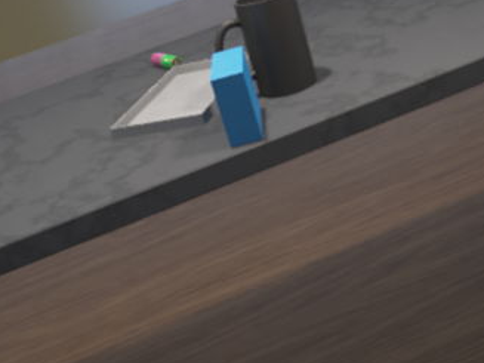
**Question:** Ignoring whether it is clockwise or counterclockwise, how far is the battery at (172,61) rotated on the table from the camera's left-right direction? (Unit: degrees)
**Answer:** 58°

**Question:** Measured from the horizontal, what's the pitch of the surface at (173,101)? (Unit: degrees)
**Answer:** 0°

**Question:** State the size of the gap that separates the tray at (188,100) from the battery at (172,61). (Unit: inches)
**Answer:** 1.1 inches

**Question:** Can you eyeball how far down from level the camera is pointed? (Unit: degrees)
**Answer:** 23°

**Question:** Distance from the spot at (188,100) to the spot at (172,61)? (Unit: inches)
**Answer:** 6.5 inches

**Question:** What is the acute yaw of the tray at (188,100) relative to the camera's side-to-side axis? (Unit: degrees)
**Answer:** 73°

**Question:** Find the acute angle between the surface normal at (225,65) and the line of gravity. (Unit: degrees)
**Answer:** 0°

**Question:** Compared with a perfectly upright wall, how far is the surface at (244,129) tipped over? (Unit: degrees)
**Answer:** 0°

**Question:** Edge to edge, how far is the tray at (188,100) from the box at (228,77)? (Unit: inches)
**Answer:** 1.1 inches

